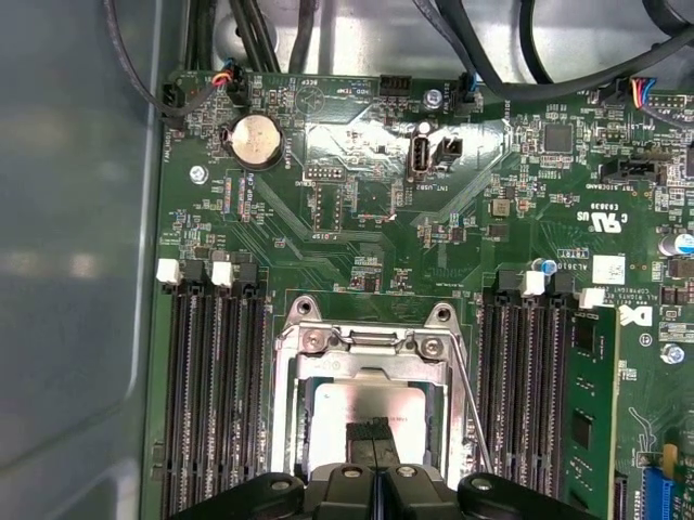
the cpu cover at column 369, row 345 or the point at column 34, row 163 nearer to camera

the point at column 34, row 163

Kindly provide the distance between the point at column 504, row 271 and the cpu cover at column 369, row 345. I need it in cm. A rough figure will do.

6 cm

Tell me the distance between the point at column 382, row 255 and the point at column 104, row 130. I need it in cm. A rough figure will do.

11 cm

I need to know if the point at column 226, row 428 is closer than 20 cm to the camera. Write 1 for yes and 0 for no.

1

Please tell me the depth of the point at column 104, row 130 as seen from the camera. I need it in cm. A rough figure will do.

14 cm

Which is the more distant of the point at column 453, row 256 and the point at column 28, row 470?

the point at column 453, row 256

